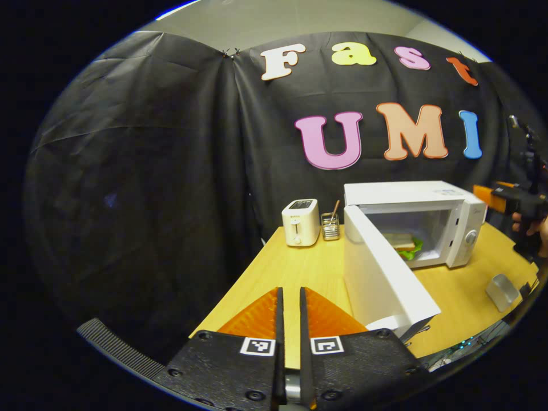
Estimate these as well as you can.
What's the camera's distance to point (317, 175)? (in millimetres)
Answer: Roughly 809 mm from the viewpoint.
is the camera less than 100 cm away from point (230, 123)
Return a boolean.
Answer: True
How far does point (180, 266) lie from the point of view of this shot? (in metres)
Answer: Around 0.541 m.
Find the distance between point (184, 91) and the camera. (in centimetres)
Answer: It's about 54.3 cm away.
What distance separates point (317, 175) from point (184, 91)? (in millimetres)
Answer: It's about 735 mm.
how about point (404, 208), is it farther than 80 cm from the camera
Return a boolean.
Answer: False
